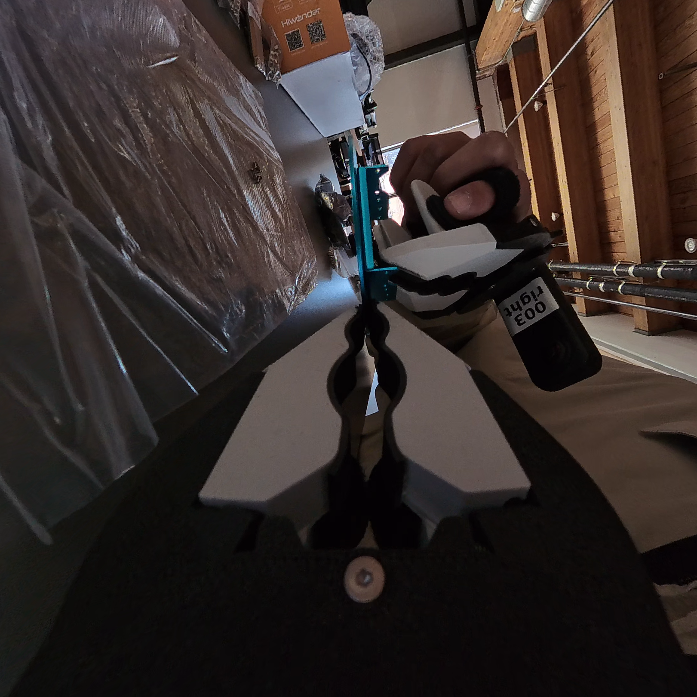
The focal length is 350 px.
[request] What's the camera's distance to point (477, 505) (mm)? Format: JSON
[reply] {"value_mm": 63}
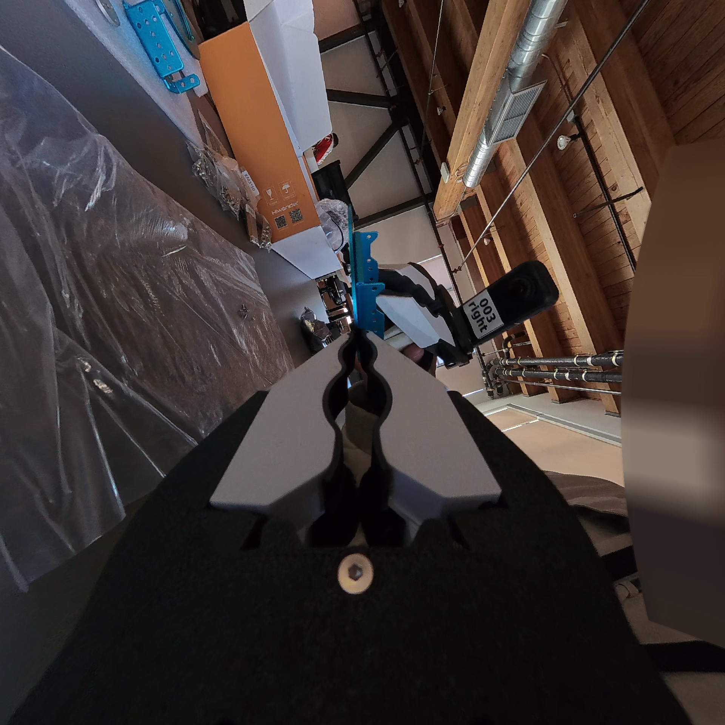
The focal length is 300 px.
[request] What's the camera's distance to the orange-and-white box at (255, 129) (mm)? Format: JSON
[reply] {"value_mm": 436}
